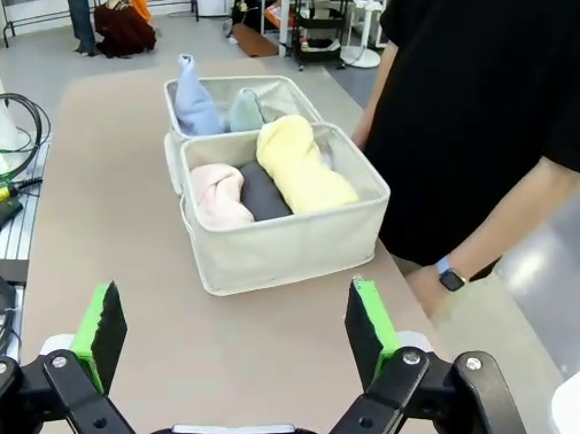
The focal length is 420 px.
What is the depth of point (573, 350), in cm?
130.5
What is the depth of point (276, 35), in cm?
376.5
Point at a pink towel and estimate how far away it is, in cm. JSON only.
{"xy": [217, 184], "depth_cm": 65.8}
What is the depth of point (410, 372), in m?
0.09
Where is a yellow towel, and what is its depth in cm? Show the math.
Position in the image: (288, 153)
Edges: (277, 186), (320, 157)
Size in the image = √((320 - 277)² + (186 - 157)²) = 52 px
Actual size ≈ 8.3 cm
Distance = focal length · actual size / size in the image = 420 · 8.3 / 52 = 67.0 cm
